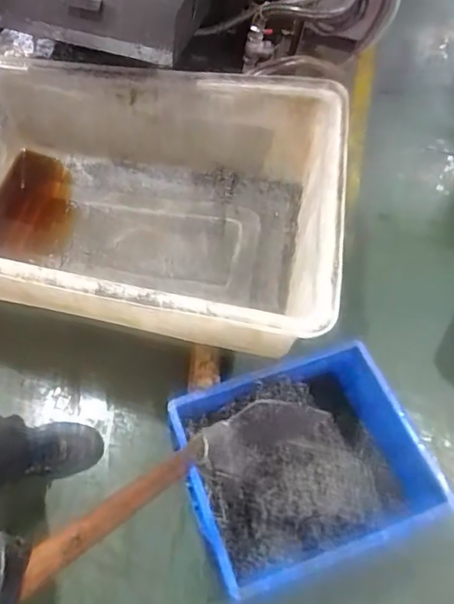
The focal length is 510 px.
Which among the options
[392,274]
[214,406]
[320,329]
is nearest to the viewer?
[320,329]

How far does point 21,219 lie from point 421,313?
3.901 ft

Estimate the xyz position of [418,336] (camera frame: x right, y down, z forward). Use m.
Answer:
(0.494, 0.061, 1.549)

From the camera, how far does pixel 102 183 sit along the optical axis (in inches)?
60.57

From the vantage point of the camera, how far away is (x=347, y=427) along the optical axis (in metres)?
1.286

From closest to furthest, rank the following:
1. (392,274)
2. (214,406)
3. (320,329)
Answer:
(320,329) < (214,406) < (392,274)

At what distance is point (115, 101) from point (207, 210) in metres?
0.414

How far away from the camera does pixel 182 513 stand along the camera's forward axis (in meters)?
1.219

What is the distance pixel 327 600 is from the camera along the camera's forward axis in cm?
120.4

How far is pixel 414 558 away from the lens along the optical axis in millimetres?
1271

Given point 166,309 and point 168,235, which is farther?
point 168,235

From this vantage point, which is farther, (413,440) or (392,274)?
(392,274)

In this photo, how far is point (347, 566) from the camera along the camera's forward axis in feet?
4.027

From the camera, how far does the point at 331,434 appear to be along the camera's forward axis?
124.5cm

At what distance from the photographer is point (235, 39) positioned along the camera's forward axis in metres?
1.401

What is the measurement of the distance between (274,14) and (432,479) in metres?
1.139

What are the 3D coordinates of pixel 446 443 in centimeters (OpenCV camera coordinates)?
(49.0, 29.8, 141.3)

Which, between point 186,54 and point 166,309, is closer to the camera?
point 166,309

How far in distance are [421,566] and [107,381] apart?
752mm

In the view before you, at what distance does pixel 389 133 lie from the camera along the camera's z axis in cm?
180.6

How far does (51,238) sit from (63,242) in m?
0.038

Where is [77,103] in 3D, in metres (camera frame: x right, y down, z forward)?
(-0.440, -0.591, 1.372)

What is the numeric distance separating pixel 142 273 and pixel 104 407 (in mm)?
360
